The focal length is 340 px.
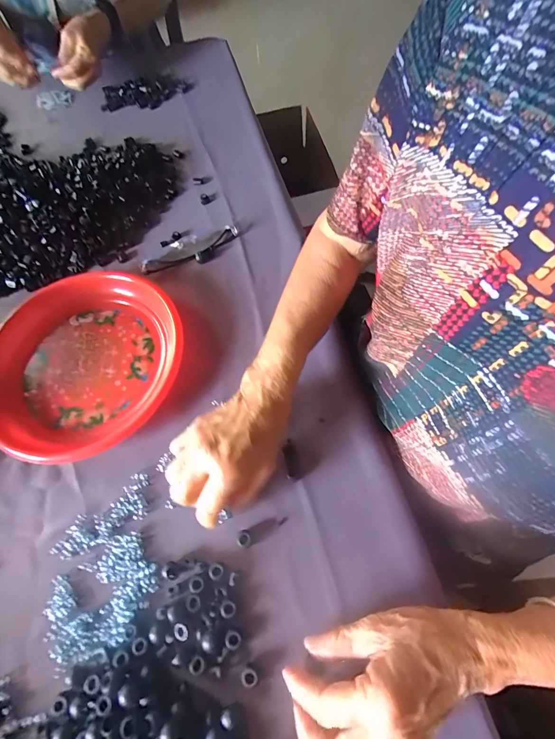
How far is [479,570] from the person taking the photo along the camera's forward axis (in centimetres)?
56.5

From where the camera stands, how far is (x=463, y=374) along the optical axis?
0.23 metres

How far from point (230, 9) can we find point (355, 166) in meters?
2.44

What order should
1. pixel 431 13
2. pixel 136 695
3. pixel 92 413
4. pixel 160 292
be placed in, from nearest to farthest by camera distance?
pixel 431 13
pixel 136 695
pixel 92 413
pixel 160 292

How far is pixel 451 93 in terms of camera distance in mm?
183

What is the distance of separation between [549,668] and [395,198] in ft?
1.08

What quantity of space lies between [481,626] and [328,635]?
10.6cm

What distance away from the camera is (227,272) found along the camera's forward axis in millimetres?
450

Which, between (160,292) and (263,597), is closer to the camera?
(263,597)

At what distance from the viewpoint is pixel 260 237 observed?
0.48 m

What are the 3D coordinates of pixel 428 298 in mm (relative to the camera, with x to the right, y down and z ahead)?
(98, -46, 222)

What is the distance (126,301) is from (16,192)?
210mm

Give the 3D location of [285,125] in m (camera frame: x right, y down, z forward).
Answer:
(0.024, -0.696, 0.970)

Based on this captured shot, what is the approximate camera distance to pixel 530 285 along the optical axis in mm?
166

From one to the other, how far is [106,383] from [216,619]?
10.19 inches

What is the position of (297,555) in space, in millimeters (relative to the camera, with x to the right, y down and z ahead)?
(17, 165, 300)

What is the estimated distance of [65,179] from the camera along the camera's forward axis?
1.520 feet

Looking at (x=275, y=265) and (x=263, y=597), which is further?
(x=275, y=265)

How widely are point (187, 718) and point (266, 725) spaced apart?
0.194ft

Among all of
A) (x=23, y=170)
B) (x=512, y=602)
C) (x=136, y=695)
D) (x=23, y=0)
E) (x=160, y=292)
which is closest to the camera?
(x=136, y=695)

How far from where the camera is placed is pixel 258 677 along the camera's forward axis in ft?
0.86

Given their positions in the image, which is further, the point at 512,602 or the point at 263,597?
the point at 512,602

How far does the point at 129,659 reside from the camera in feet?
0.88
